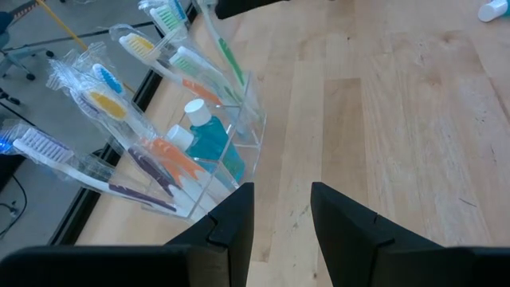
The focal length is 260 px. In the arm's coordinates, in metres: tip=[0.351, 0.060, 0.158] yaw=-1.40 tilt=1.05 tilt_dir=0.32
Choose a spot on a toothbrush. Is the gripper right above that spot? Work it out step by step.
Toothbrush: at (137, 45)
Where the gripper would land: (315, 277)
Error right in the image: about -0.106 m
Error up in the image: about 0.139 m
Image right, in the arm's axes = (cos(yaw), sin(yaw)) = (cos(-1.40), sin(-1.40)) = (0.170, -0.985)
Image up, in the arm's axes = (-sin(yaw), cos(yaw)) = (0.985, 0.170)
Move = error right * image right + error up * image up = -0.106 * (0.170, -0.985) + 0.139 * (0.985, 0.170) = (0.119, 0.128) m
Target = tip + move = (0.351, 0.060) + (0.119, 0.128) = (0.470, 0.188) m
Length of the move = sqrt(0.119^2 + 0.128^2) = 0.175 m
Lined up (within 0.02 m)? 0.175 >= 0.02, so no
